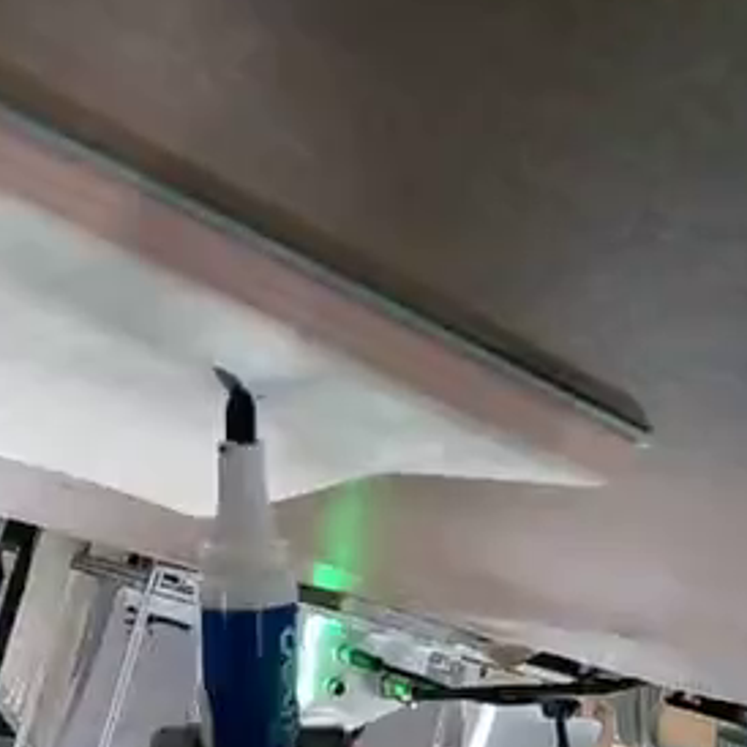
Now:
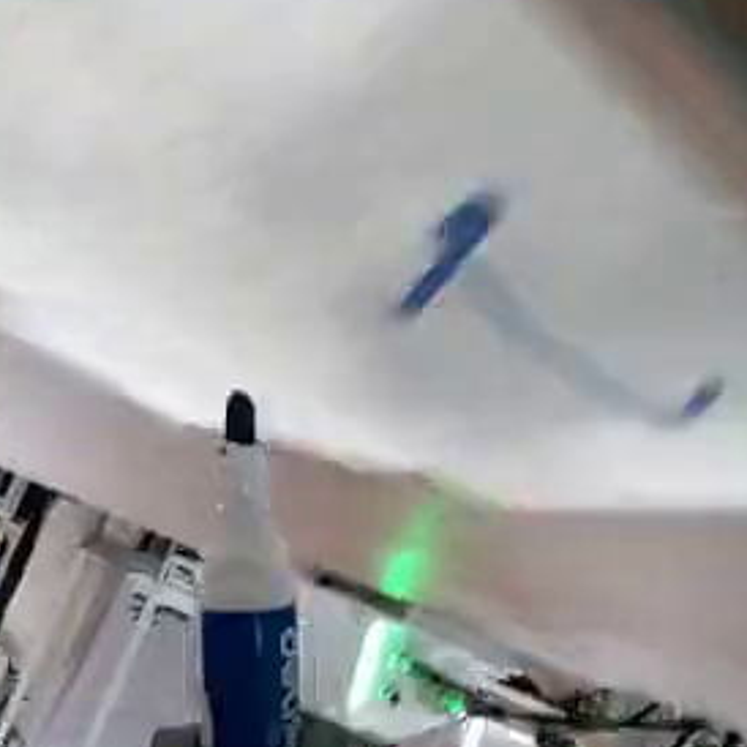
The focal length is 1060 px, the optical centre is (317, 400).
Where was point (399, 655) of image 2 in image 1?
[339, 647]
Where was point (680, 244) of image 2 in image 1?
[20, 265]
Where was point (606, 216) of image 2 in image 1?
out of view
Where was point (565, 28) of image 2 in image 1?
out of view
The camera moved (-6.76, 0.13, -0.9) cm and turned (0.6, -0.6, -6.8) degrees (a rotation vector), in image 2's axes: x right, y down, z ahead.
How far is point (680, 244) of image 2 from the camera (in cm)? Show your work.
Same point in image 1: (20, 265)
Lens distortion: small
Without the rotation = (20, 265) rotated by (-0.6, 0.6, 6.8) degrees = (50, 243)
Shift in x = 50 - 680 = -630 px
Pixels from centre = 50 - 317 = -267 px
Depth = (focal length · move right - pixels from centre · move ahead) / shift = (1060 · (-6.76) - (-267) · (-0.9)) / (-630) = (-7165.6 - 240.3) / (-630) = -7405.9 / (-630) = 11.8 cm
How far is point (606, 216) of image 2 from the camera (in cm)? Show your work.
Same point in image 1: out of view, so can't triangulate
Depth ≈ 11.7 cm
